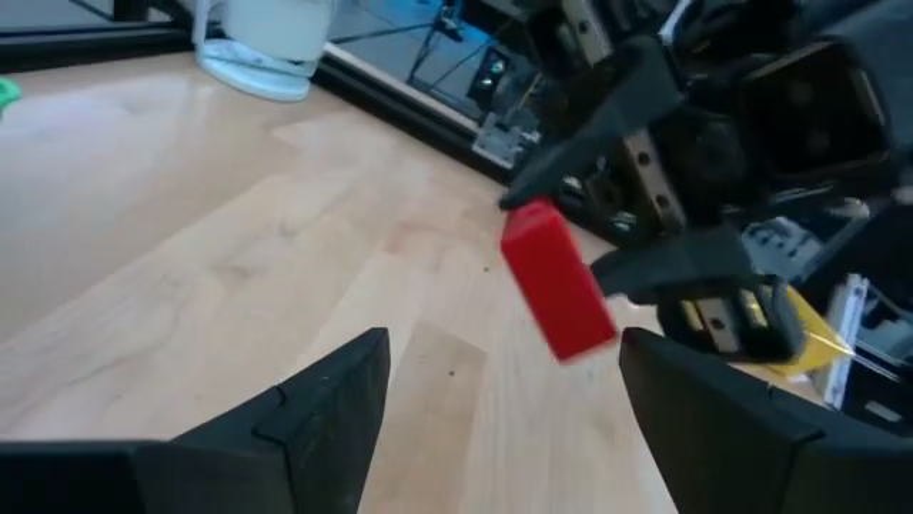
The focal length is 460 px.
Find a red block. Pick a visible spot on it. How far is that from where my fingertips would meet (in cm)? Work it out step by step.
Where the fingertips would meet: pixel (502, 342), depth ≈ 11.0 cm
Red block: pixel (552, 276), depth ≈ 10.4 cm
Ahead = object depth − fingertip depth = 10.4 − 11.0 = -0.6 cm
Right of the fingertips ≈ 1.1 cm
Down from the fingertips ≈ -1.6 cm
Total distance = √(ahead² + right² + down²) = √((-0.6)² + 1.1² + (-1.6)²) = 2.0 cm
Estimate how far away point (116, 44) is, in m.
0.352
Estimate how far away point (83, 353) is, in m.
0.179
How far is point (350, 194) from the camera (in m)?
0.361
